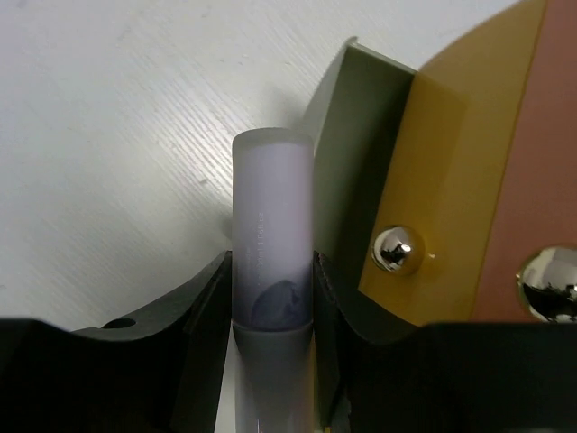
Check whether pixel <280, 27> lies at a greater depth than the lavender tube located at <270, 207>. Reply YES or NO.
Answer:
YES
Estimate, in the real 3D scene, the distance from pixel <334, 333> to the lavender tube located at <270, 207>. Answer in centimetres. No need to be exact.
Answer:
6 centimetres
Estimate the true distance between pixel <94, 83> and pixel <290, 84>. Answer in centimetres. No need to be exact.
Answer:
14 centimetres
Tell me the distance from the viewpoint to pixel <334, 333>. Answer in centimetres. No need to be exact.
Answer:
8 centimetres
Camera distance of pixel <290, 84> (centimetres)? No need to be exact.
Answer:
28 centimetres
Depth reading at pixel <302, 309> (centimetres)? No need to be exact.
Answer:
13 centimetres
